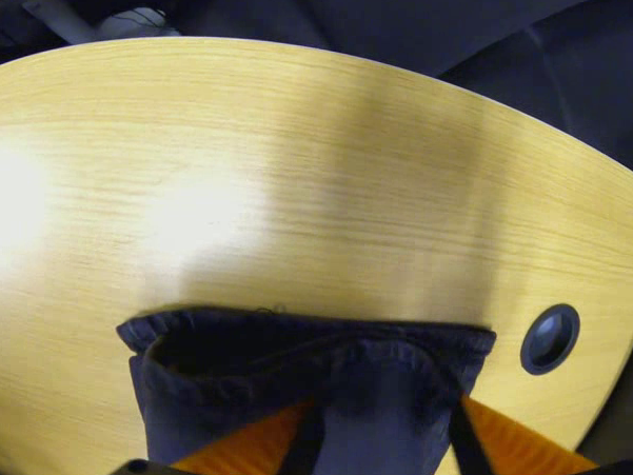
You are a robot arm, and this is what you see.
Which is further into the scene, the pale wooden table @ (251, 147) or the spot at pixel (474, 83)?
It's the spot at pixel (474, 83).
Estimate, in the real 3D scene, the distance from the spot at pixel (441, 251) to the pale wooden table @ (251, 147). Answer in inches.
About 4.8 inches.
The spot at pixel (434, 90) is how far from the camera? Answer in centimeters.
Roughly 16.6 centimeters.
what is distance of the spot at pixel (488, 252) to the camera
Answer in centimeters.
18.4 centimeters, roughly.
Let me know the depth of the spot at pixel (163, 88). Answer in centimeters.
About 15.6 centimeters.
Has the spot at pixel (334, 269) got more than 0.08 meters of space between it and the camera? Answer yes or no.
yes
